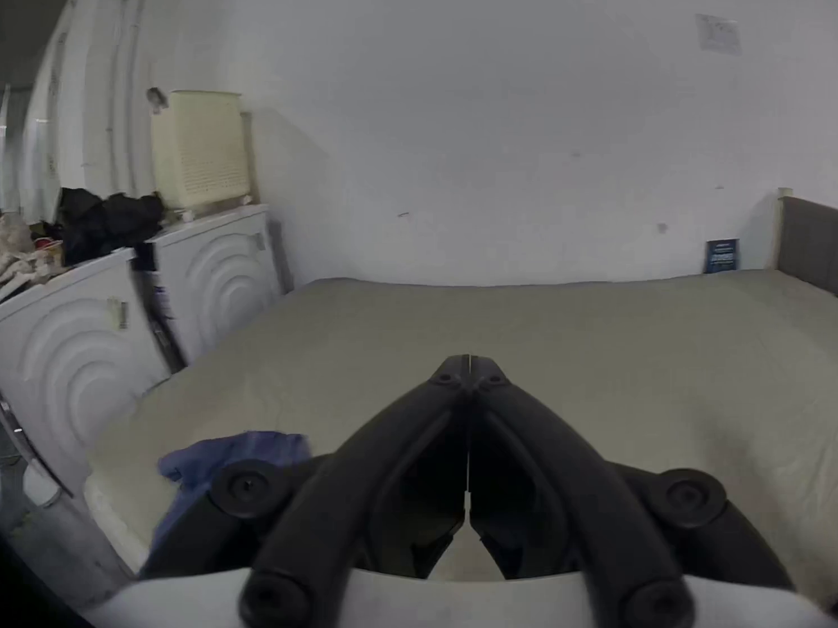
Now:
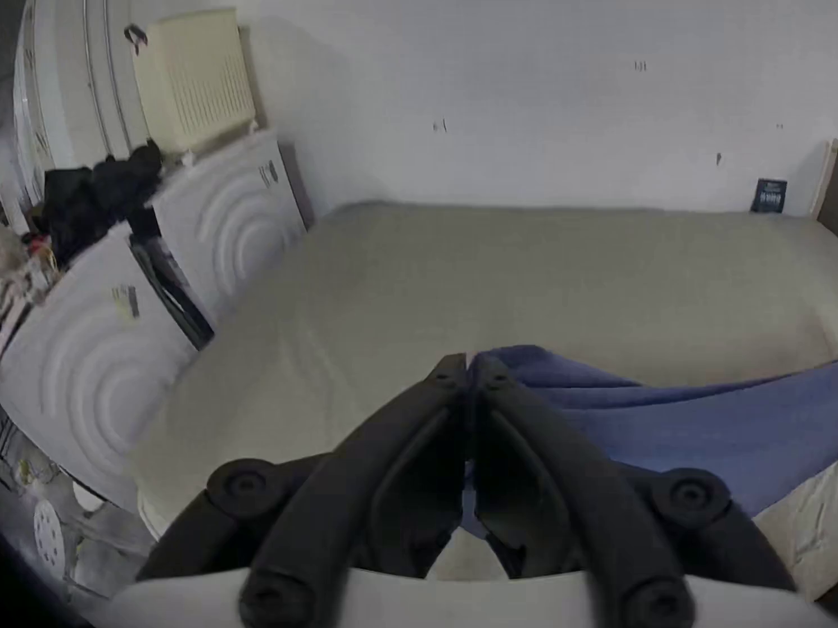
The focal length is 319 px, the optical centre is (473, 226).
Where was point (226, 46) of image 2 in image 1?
[232, 125]
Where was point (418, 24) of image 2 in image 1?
[390, 124]
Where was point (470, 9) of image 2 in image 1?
[431, 112]
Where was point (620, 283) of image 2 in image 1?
[557, 339]
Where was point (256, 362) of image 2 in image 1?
[222, 387]
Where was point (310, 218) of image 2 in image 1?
[288, 286]
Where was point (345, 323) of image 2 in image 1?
[305, 365]
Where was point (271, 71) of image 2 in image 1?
[267, 154]
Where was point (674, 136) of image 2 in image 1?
[613, 211]
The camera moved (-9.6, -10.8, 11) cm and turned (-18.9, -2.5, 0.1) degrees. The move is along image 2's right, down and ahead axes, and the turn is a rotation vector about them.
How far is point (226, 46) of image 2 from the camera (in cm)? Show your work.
In image 1: (232, 125)
Lens distortion: too large to triangulate
Depth by eye ≈ 78.8 cm
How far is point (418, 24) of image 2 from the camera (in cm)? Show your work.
In image 1: (390, 124)
Lens distortion: too large to triangulate
Depth by eye ≈ 84.0 cm
